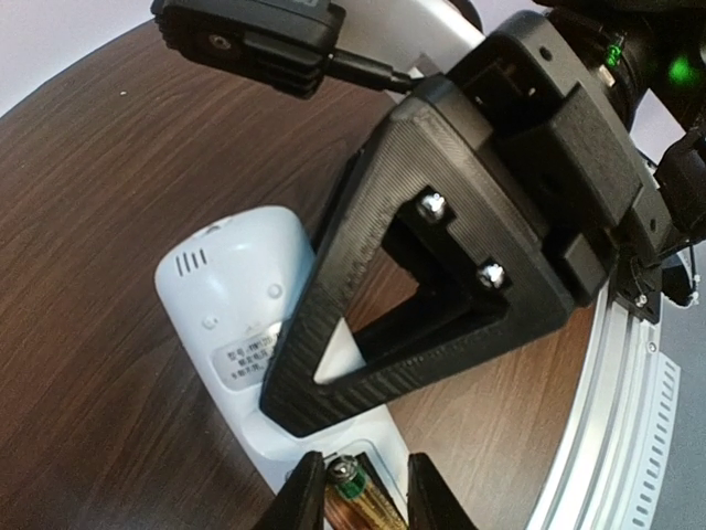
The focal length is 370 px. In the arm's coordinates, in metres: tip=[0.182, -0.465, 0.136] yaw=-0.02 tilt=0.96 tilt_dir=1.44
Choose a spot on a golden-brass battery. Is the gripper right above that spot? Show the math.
Golden-brass battery: at (351, 491)
Spot straight below the gripper: (363, 468)
Error right in the image ≈ -0.003 m
Error up in the image ≈ -0.007 m
Image right, in the arm's axes = (cos(yaw), sin(yaw)) = (cos(-0.02), sin(-0.02)) = (1.000, -0.020)
Image up, in the arm's axes = (-sin(yaw), cos(yaw)) = (0.020, 1.000)
Move = error right × image right + error up × image up = -0.003 × (1.000, -0.020) + (-0.007) × (0.020, 1.000) = (-0.003, -0.007) m
Goal = tip + move = (0.182, -0.465) + (-0.003, -0.007) = (0.179, -0.472) m
Distance to move = √((-0.003)² + (-0.007)²) = 0.008 m
Lined up (within 0.02 m)? 0.008 < 0.02, so yes
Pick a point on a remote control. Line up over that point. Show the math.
Remote control: at (226, 297)
Spot straight below the gripper: (363, 468)
Error right in the image ≈ -0.039 m
Error up in the image ≈ 0.038 m
Image right, in the arm's axes = (cos(yaw), sin(yaw)) = (cos(-0.02), sin(-0.02)) = (1.000, -0.020)
Image up, in the arm's axes = (-sin(yaw), cos(yaw)) = (0.020, 1.000)
Move = error right × image right + error up × image up = -0.039 × (1.000, -0.020) + 0.038 × (0.020, 1.000) = (-0.038, 0.039) m
Goal = tip + move = (0.182, -0.465) + (-0.038, 0.039) = (0.144, -0.426) m
Distance to move = √((-0.038)² + 0.039²) = 0.054 m
Already lined up (within 0.02 m)? 0.054 ≥ 0.02, so no
